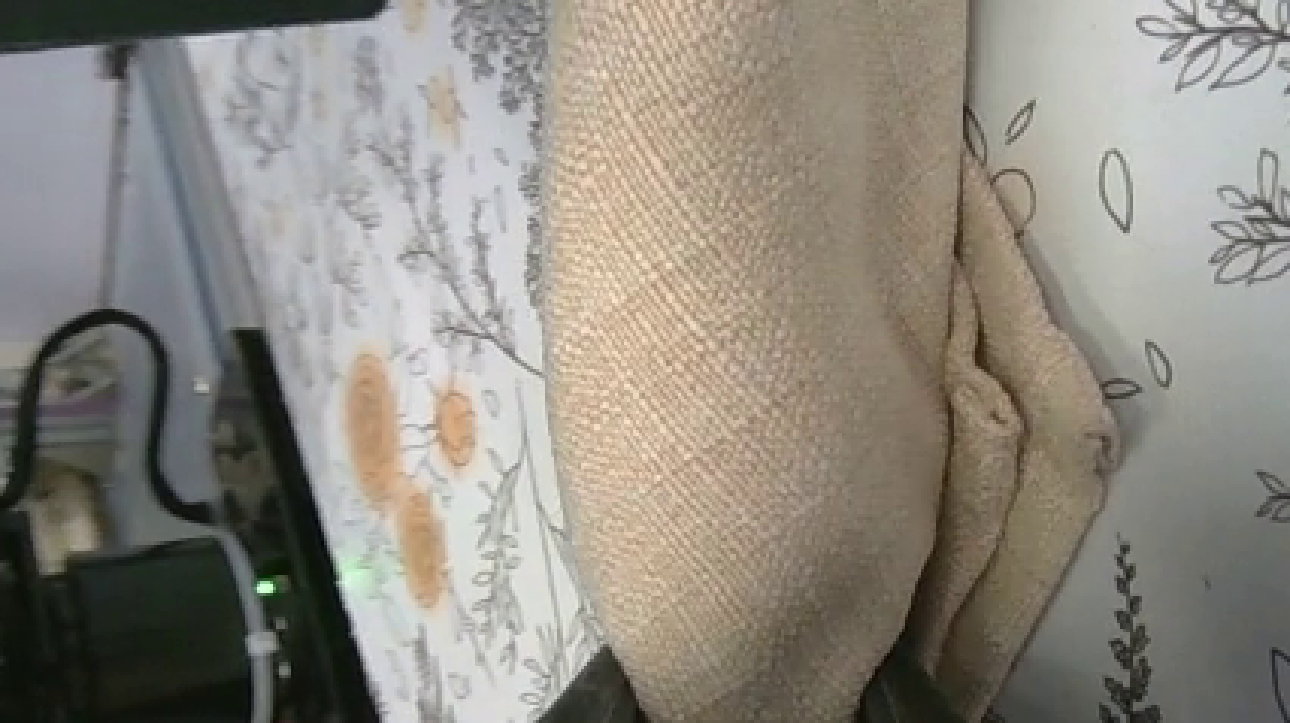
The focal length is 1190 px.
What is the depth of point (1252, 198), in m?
0.107
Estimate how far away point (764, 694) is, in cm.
11.1
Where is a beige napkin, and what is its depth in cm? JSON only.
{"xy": [834, 437], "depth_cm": 10.9}
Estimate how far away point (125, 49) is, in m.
0.528
